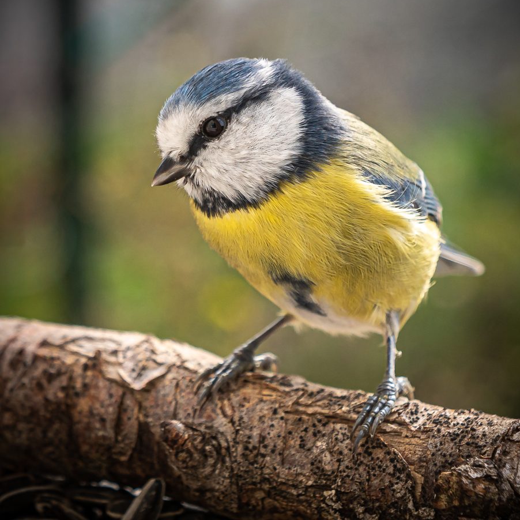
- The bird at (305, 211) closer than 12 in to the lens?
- Yes
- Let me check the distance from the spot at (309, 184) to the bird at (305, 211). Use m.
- Approx. 0.005 m
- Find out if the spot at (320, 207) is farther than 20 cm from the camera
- No
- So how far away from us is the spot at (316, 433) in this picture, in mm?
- Approx. 152 mm
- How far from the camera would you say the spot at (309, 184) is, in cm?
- Approx. 15.4 cm
